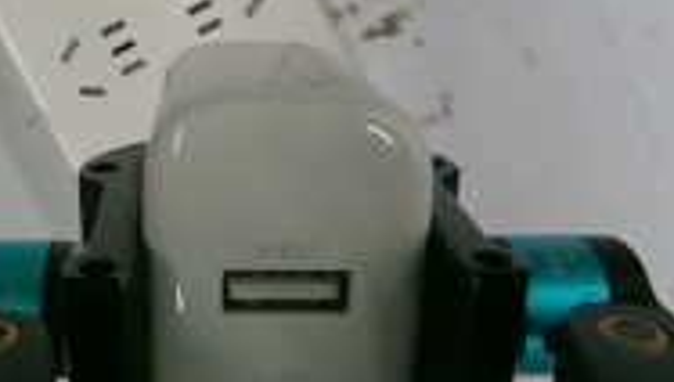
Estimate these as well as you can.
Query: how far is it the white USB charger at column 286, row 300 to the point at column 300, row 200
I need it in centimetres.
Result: Roughly 1 cm
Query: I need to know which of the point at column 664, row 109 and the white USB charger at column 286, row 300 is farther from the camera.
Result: The point at column 664, row 109
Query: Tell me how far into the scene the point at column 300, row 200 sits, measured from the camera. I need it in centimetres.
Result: Roughly 8 cm
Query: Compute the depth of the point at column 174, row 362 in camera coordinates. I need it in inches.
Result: Roughly 3 in
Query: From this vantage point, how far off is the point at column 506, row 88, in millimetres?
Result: Roughly 272 mm
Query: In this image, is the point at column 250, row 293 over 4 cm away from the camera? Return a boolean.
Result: True
